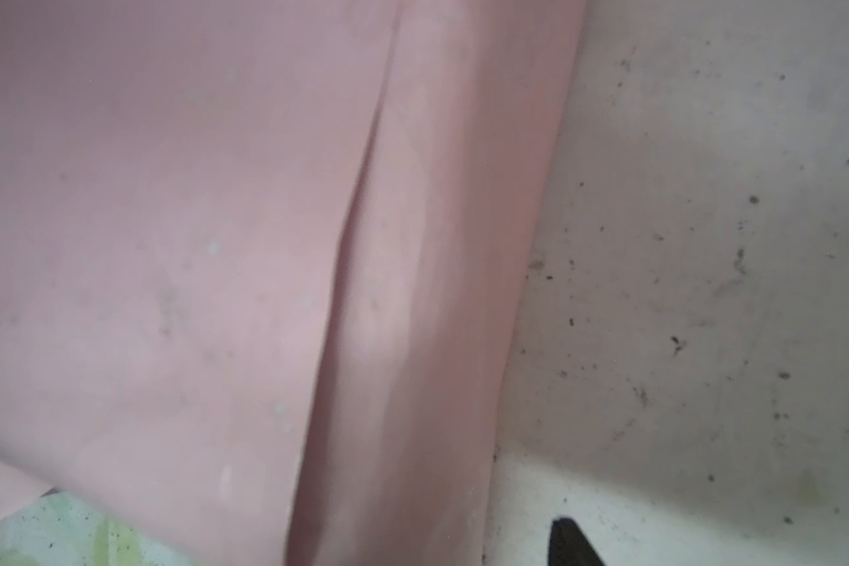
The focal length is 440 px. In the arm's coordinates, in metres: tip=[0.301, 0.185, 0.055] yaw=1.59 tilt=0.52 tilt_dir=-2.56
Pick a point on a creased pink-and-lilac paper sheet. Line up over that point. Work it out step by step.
Creased pink-and-lilac paper sheet: at (205, 106)
Spot straight below the gripper: (498, 463)
Gap right in the picture ≈ -0.025 m
Gap up in the picture ≈ 0.076 m
Picture right, in the arm's axes = (cos(yaw), sin(yaw)) = (cos(1.59), sin(1.59)) = (-0.019, 1.000)
Picture up, in the arm's axes = (-sin(yaw), cos(yaw)) = (-1.000, -0.019)
Move = gap right · picture right + gap up · picture up = -0.025 · (-0.019, 1.000) + 0.076 · (-1.000, -0.019) = (-0.076, -0.026) m
Target = tip + move = (0.301, 0.185) + (-0.076, -0.026) = (0.225, 0.159) m
Length of the move = √((-0.076)² + (-0.026)²) = 0.080 m
Already lined up (within 0.02 m)? 0.080 ≥ 0.02, so no
